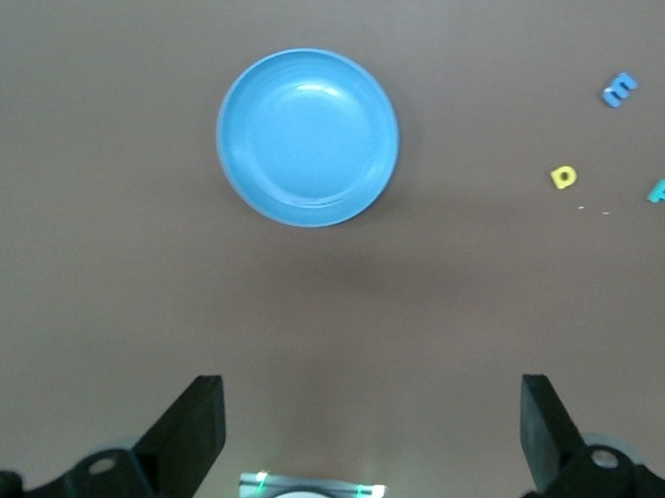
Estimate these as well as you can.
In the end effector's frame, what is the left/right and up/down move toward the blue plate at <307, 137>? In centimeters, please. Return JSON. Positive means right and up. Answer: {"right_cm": -10.2, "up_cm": 9.2}
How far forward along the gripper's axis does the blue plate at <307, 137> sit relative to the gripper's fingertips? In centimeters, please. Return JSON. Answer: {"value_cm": 41.7}
